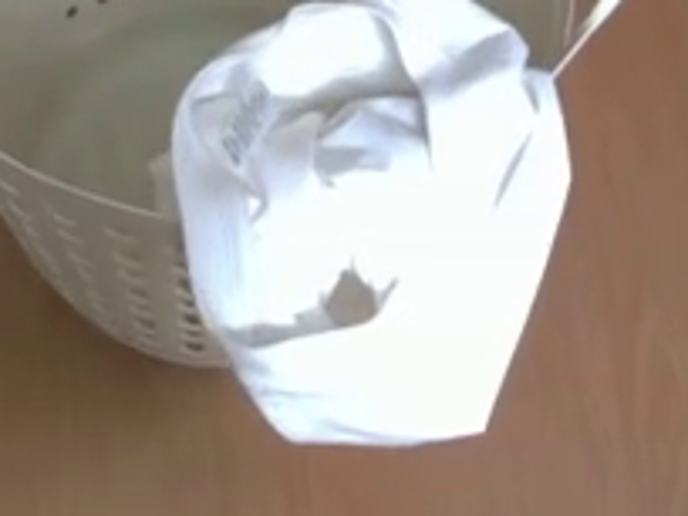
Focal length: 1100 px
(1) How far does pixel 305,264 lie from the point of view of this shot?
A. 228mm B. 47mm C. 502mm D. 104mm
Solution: C.
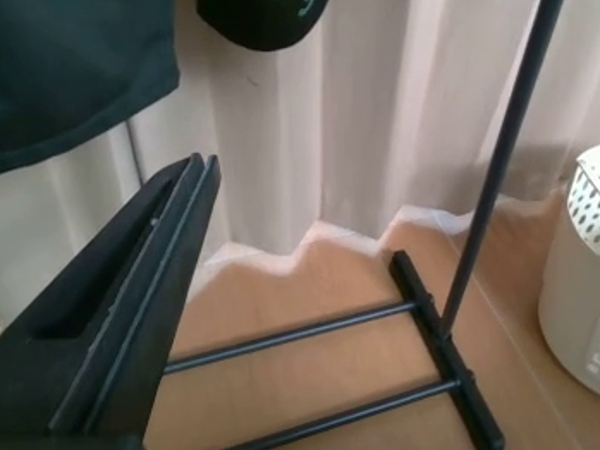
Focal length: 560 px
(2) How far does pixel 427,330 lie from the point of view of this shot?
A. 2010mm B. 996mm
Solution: B.
